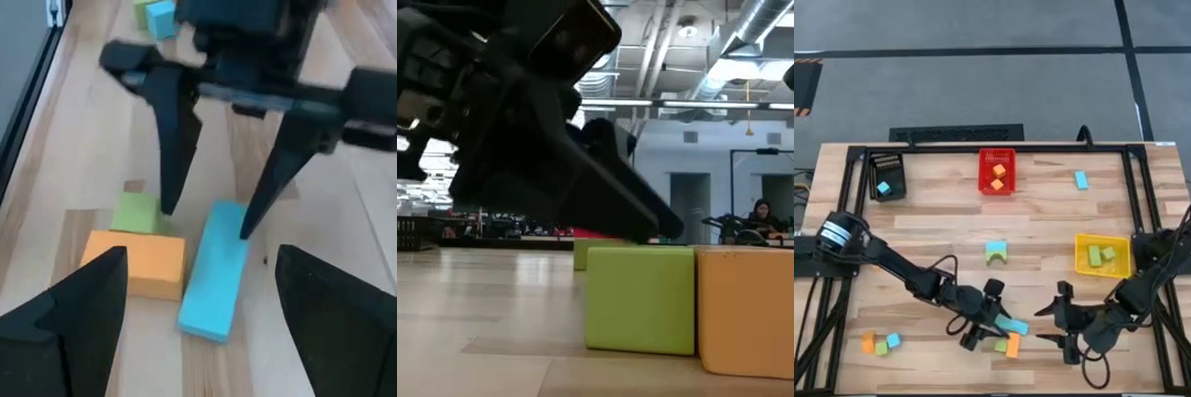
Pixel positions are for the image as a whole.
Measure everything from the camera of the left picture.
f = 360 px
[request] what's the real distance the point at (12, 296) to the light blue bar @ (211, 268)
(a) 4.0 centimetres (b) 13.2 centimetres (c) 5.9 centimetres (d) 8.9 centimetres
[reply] (b)
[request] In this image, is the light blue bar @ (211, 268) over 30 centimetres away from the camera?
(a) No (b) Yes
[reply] (a)
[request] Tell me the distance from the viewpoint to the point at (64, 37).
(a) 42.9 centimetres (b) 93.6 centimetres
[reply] (a)
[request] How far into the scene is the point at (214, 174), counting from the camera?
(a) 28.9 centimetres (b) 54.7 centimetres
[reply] (a)
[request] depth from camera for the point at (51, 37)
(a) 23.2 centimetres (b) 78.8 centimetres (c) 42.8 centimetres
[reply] (c)
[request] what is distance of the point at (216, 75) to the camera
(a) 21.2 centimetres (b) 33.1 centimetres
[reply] (a)
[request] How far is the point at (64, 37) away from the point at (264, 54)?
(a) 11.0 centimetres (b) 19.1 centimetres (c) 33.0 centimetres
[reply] (c)
